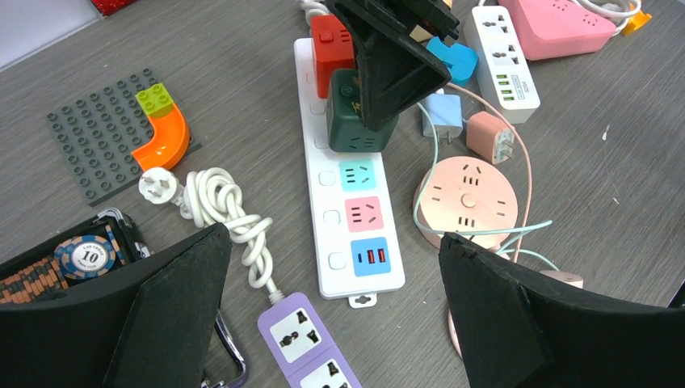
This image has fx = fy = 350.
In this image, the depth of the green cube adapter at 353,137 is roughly 12.3 inches.
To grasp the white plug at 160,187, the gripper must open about 1.5 inches.
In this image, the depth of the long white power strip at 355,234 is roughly 13.1 inches.
